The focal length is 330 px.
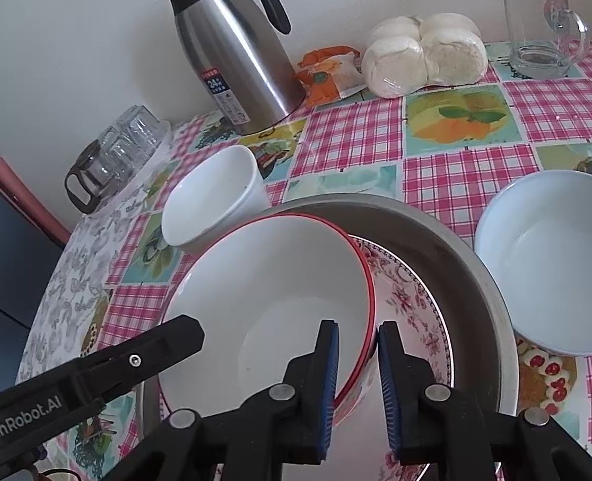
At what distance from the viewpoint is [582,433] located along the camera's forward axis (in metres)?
0.103

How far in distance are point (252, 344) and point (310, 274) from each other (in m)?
0.056

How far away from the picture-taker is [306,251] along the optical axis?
17.1cm

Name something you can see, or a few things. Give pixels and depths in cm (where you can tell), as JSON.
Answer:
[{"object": "orange packet", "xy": [331, 75], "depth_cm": 38.3}, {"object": "white squarish bowl", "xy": [210, 199], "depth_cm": 35.3}, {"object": "floral plate", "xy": [415, 311], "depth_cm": 15.5}, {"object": "round metal basin", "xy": [478, 283], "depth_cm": 13.3}, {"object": "pale blue bowl", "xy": [570, 262], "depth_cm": 14.3}, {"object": "glass mug", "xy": [538, 30]}]

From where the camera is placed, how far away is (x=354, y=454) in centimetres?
13.6

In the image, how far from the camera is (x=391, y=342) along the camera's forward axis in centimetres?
10.3

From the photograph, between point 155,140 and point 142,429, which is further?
point 155,140

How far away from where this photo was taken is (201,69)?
0.394 m

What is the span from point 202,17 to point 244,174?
0.228 m

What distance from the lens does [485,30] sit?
0.370 m

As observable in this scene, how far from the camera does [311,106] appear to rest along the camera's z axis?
0.436 metres

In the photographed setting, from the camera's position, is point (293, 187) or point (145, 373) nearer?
point (145, 373)

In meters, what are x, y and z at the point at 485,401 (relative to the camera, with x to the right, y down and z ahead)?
(0.075, 0.067, 0.105)

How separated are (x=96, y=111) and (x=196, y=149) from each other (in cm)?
46.2

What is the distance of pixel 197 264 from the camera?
17.5 centimetres

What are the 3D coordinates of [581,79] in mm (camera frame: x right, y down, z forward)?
(329, -200, 241)

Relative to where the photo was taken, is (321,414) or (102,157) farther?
(102,157)

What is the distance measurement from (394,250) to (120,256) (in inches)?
16.86
